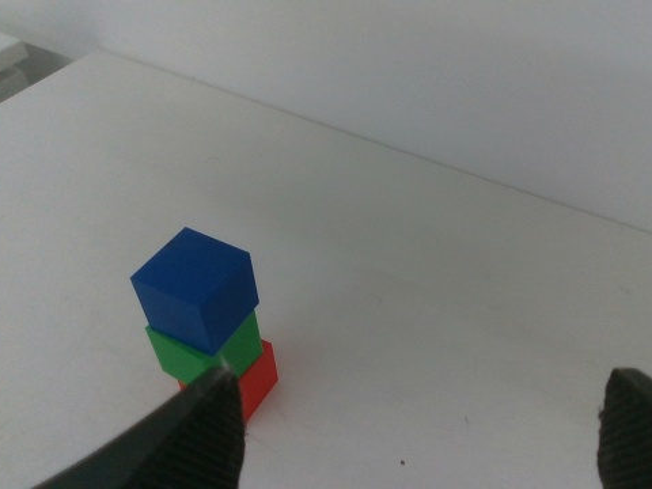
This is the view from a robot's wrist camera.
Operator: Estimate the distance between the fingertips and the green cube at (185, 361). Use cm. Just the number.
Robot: 33.8
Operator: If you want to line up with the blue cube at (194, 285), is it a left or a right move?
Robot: left
